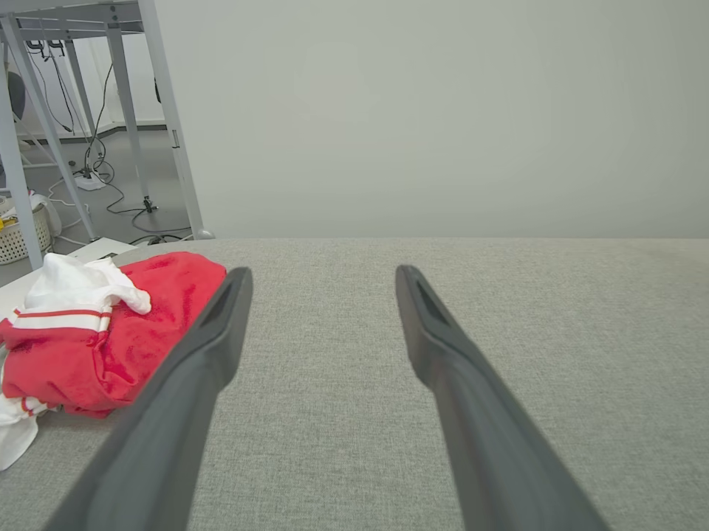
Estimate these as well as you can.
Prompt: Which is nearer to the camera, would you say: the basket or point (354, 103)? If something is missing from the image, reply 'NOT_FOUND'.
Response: Point (354, 103).

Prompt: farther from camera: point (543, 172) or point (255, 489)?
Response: Point (543, 172).

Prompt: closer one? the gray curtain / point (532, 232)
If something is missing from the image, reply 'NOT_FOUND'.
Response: NOT_FOUND

